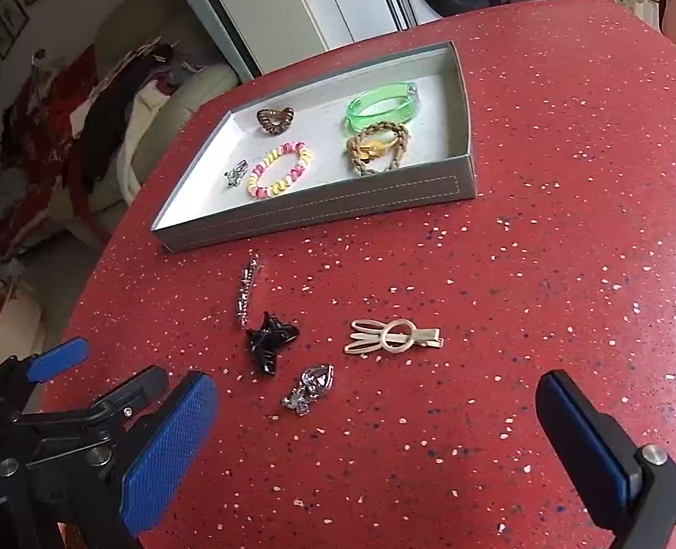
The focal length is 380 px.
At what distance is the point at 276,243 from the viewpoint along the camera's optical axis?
29.7 centimetres

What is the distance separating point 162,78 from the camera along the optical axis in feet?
3.731

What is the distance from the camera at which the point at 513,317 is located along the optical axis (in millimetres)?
179

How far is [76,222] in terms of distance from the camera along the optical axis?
1304 mm

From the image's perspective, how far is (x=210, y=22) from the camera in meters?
1.039

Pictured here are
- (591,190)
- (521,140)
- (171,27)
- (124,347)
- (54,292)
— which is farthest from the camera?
(54,292)

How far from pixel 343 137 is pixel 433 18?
116.1 centimetres

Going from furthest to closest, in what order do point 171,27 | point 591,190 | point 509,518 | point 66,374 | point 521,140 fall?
point 171,27 → point 66,374 → point 521,140 → point 591,190 → point 509,518

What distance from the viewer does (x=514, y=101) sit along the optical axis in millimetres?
283

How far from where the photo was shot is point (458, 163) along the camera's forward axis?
215 millimetres

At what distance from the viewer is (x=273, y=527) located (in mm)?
165

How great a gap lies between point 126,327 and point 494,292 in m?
0.326

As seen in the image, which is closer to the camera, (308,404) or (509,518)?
(509,518)

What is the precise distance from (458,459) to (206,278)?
243 millimetres

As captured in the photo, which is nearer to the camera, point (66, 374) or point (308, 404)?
point (308, 404)

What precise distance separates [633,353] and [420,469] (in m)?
0.116

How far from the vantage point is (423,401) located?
0.175 meters

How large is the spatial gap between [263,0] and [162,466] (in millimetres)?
1268

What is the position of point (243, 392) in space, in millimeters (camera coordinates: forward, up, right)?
(225, -73, -60)

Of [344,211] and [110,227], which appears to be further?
[110,227]

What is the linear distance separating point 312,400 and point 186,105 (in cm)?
110.4

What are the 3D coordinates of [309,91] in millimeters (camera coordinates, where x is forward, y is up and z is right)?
(409, 214, -37)

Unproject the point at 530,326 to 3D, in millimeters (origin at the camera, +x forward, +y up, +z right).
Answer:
(172, -27, 96)
